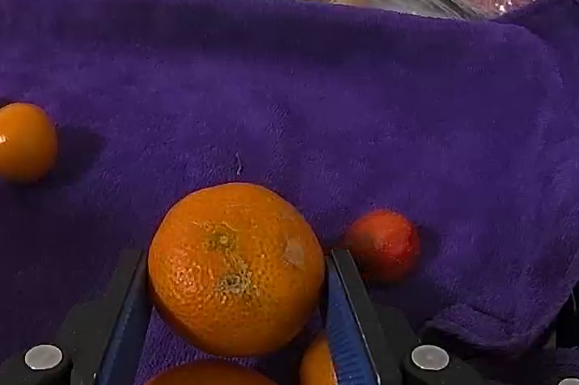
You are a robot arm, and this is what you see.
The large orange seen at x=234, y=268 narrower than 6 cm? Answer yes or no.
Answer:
Yes.
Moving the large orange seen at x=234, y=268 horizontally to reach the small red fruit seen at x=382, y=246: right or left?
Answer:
Right.
